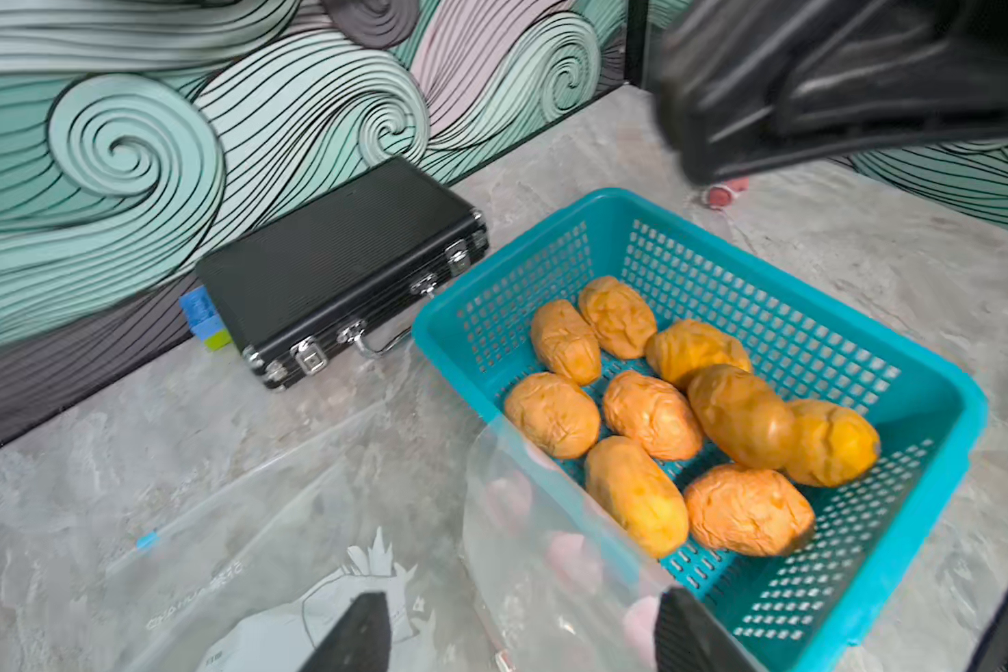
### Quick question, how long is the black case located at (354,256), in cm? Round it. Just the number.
29

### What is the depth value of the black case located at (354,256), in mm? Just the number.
527

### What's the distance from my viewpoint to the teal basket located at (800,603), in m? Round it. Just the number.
0.27

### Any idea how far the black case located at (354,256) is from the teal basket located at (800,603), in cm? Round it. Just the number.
50

